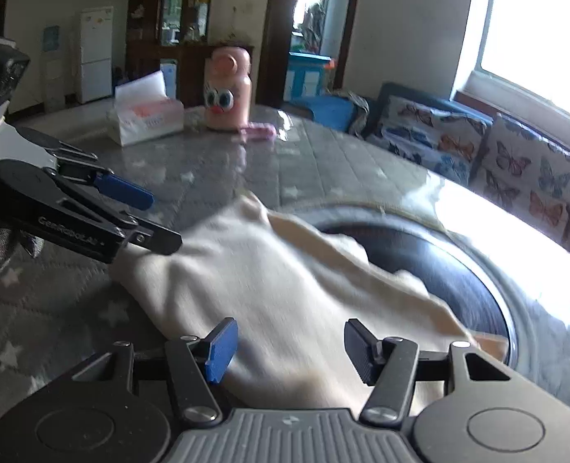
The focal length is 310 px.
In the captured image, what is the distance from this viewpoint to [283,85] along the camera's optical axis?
271.0cm

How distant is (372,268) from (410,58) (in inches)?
78.00

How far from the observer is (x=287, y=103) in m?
1.472

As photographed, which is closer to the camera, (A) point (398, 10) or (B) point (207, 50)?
(A) point (398, 10)

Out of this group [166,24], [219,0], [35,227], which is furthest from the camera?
[166,24]

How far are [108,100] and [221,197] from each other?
441.4 cm

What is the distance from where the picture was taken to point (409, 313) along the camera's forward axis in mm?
213

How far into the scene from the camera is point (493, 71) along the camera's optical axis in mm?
1839

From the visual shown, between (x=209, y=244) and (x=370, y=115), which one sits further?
(x=370, y=115)

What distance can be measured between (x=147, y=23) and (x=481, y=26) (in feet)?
13.986

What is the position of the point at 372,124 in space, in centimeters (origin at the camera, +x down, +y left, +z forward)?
(-64.2, -51.6, 170.9)

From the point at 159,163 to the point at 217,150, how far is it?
9.6cm

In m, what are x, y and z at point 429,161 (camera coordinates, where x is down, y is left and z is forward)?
(-0.367, -0.739, 1.434)

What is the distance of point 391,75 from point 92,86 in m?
3.913

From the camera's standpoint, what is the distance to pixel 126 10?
3.355m

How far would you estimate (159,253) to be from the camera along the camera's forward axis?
0.211 meters

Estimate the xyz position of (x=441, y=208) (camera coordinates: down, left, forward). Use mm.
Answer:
(-35, -223, 400)

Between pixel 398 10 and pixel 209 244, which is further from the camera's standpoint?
pixel 398 10

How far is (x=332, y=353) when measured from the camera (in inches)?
6.67

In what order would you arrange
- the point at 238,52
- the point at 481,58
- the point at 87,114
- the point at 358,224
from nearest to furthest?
the point at 358,224 → the point at 238,52 → the point at 481,58 → the point at 87,114

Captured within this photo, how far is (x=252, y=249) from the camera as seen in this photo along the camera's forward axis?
234mm

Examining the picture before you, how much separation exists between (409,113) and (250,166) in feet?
4.992

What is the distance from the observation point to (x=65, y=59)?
3.051 m
